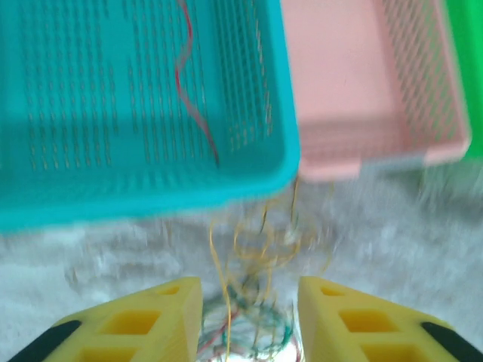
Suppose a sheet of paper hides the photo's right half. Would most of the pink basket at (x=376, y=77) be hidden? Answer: Yes
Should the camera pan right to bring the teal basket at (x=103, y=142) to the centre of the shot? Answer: No
